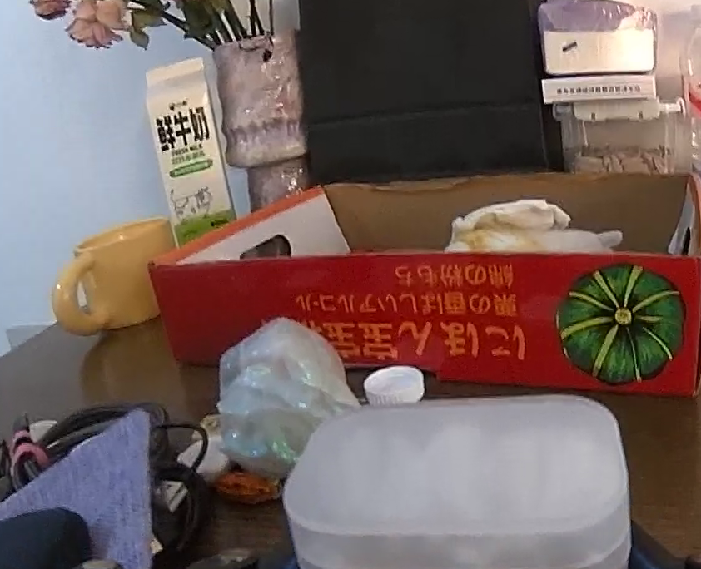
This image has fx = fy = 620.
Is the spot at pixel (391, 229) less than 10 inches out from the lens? no
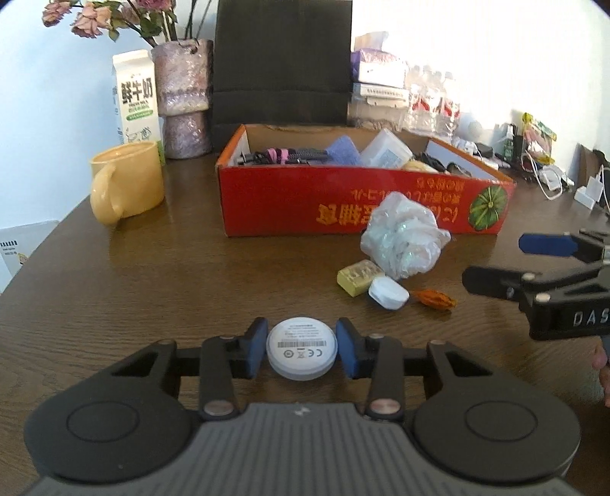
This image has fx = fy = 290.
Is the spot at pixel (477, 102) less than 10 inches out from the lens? no
